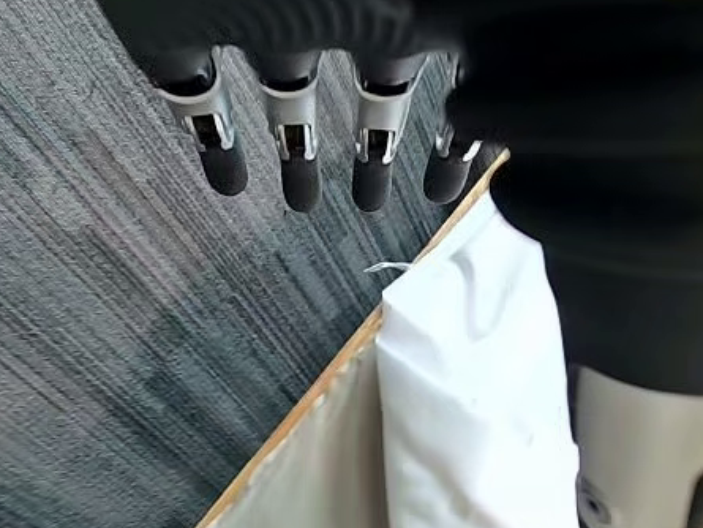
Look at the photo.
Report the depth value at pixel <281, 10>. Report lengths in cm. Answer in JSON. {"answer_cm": 6.9}
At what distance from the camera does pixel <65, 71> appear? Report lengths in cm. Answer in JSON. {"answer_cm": 51.3}
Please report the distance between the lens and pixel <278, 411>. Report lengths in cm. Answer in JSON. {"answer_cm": 72.0}
